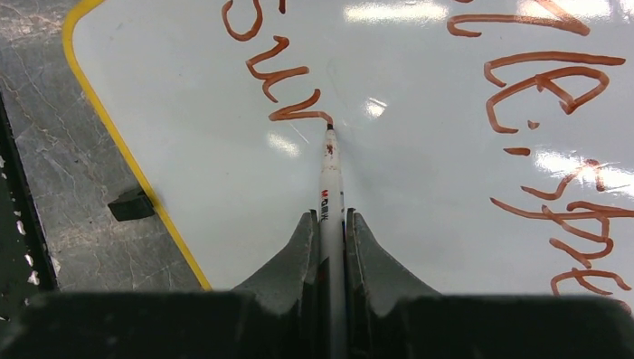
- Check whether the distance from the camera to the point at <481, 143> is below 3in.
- no
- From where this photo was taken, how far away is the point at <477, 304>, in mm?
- 33mm
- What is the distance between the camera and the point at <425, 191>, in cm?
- 18cm
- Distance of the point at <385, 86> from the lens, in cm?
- 17cm
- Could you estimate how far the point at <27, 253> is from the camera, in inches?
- 10in
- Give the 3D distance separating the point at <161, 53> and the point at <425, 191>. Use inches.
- 6in
